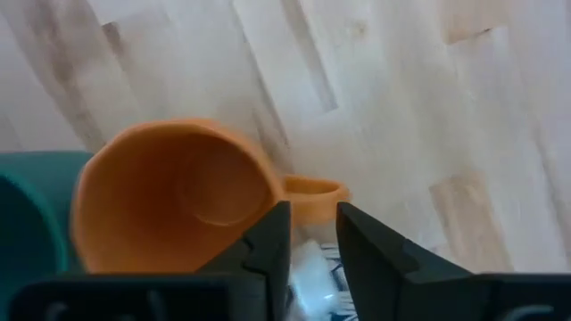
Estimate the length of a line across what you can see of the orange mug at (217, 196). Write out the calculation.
Real span ≈ 11.7 cm
Opposite edges: (76, 196), (349, 196)
Apparent span = 349 − 76 = 273 px
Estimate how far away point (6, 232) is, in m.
0.158
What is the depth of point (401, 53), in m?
0.206
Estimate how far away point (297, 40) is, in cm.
20.2
